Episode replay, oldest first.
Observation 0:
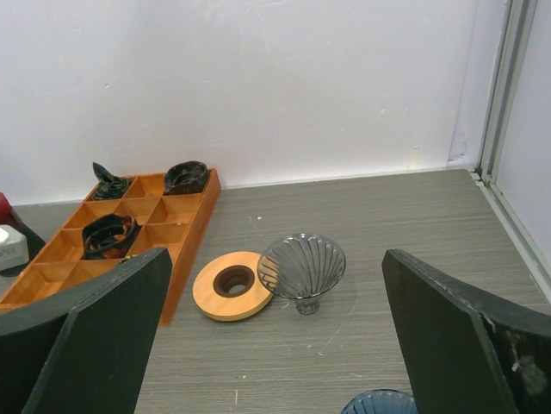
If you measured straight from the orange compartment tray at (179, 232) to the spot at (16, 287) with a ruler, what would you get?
257 millimeters
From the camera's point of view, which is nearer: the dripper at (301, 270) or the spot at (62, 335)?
the spot at (62, 335)
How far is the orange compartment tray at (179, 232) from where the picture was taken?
644 millimeters
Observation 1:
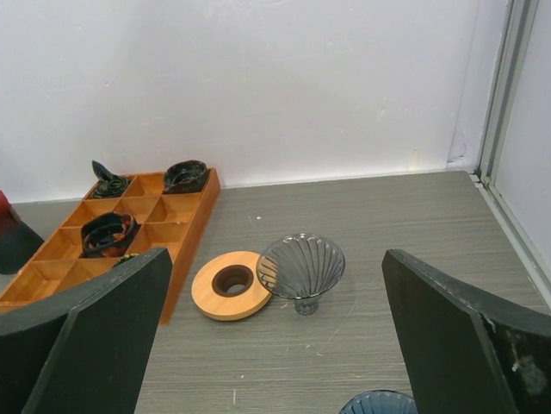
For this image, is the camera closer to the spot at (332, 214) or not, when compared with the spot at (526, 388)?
no
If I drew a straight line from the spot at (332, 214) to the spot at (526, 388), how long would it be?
600 millimeters
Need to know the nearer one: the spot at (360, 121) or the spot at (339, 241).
the spot at (339, 241)
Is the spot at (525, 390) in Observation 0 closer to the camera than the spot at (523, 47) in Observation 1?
yes
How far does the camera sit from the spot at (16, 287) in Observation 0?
570 millimeters
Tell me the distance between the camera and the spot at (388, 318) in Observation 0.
469 millimeters
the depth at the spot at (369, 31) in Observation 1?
612 millimeters
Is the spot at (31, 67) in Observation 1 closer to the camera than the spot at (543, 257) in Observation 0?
no
